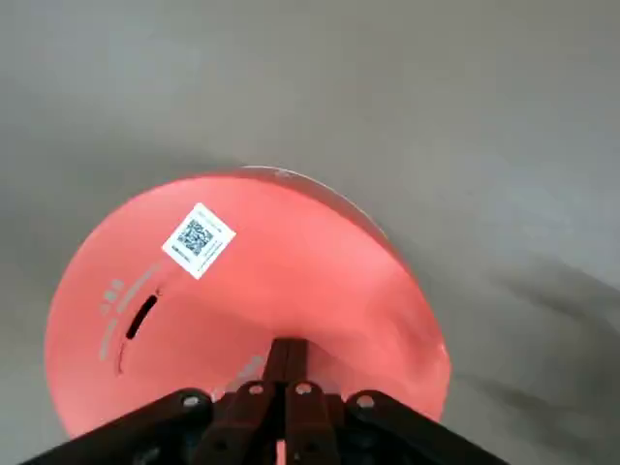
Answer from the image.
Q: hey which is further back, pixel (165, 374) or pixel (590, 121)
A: Probably pixel (590, 121).
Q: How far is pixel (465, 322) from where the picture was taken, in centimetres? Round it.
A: 34 cm or so.
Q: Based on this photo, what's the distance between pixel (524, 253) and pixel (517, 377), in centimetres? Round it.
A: About 12 cm, straight-line.
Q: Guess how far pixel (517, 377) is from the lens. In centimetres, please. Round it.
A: Approximately 34 cm.
